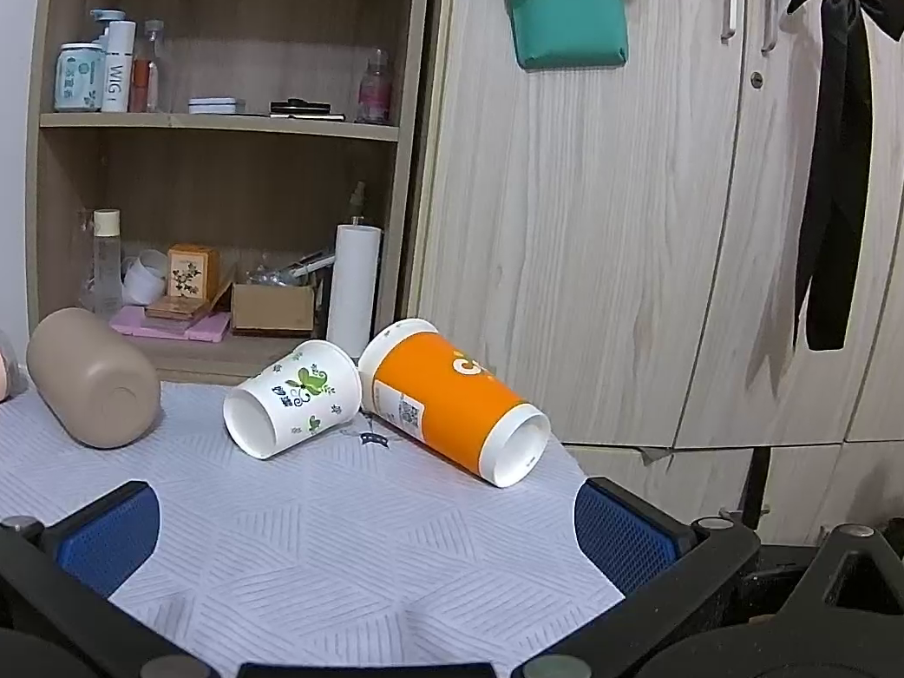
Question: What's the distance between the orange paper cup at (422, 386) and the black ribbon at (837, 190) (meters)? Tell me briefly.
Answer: Approximately 0.574 metres.

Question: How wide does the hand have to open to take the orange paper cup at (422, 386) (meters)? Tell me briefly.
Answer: It measures about 0.068 metres.

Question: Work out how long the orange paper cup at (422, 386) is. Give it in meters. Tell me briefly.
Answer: 0.152 metres or so.

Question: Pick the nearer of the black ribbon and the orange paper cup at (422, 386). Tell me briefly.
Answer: It looks like the orange paper cup is nearer.

